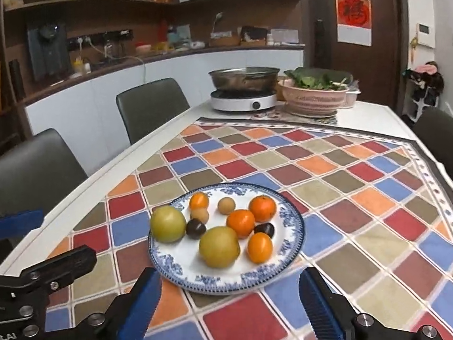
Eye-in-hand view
object width the fruit at <218, 247> = 0.05 meters
real distance the blue-and-white plate at <179, 261> to the fruit at <218, 247> = 0.06 meters
